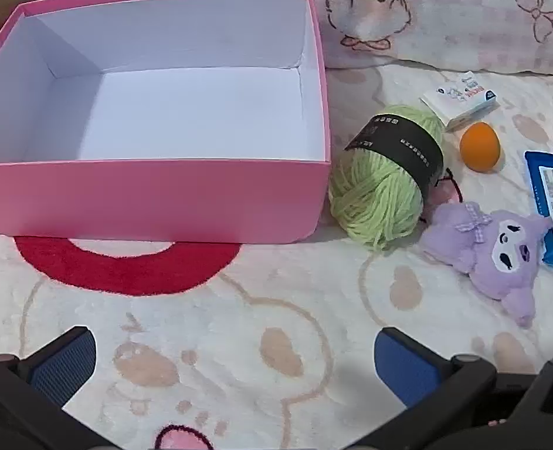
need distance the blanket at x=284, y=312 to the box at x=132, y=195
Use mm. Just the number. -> 136
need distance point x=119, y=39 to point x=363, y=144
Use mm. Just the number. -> 262
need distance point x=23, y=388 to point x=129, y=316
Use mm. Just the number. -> 243
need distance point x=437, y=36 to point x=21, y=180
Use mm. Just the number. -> 419
